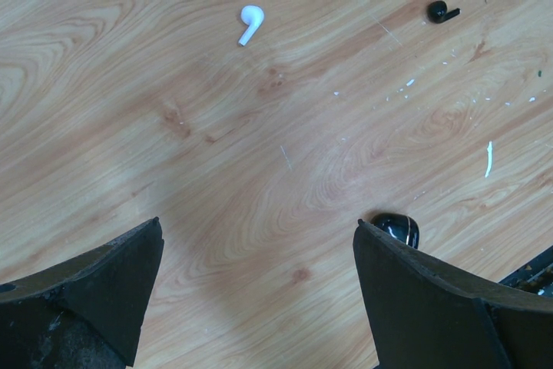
**What direction, left or right, puts the gripper in line with the black earbud at <443, 17>?**
Right.

**How far apart sideways are the gripper tips and the white earbud at <256, 21>, and in what direction?**
Left 0.3 centimeters.

**How far to go forward till I'm level with the white earbud at <256, 21>?**
19.3 centimeters.

**how far ahead of the gripper tips is the black earbud at <443, 17> along its axis**
22.2 centimeters.

